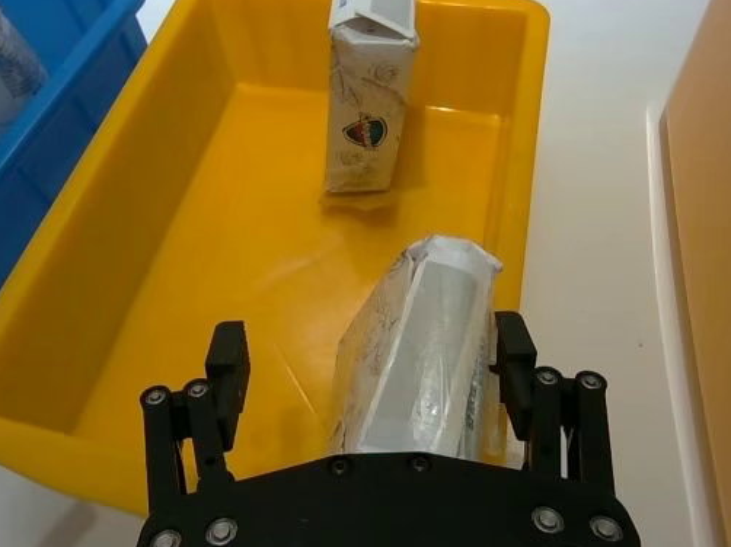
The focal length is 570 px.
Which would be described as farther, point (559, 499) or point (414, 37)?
point (414, 37)

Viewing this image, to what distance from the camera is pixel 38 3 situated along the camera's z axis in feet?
1.00

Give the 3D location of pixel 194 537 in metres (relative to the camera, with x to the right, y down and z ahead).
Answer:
(-0.031, 0.048, 0.105)

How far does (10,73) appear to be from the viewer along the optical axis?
0.895 ft

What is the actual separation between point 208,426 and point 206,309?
133mm

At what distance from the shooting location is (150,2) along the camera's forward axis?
15.11 inches

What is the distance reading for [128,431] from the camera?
0.801 feet

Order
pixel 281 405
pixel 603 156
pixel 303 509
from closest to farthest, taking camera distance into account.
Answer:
pixel 303 509
pixel 281 405
pixel 603 156

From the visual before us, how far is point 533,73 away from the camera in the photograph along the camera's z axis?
0.784ft

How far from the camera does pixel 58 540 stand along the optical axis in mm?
228

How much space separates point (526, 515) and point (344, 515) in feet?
0.11

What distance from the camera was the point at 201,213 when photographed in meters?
0.29

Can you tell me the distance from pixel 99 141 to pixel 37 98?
1.82 inches

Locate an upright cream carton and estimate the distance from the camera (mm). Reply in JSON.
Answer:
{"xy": [369, 99], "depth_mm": 230}

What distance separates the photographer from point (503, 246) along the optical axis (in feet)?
0.66

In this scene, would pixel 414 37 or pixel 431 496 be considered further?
pixel 414 37

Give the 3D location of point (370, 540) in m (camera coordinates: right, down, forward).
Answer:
(0.001, 0.048, 0.104)

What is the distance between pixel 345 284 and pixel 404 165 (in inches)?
2.98
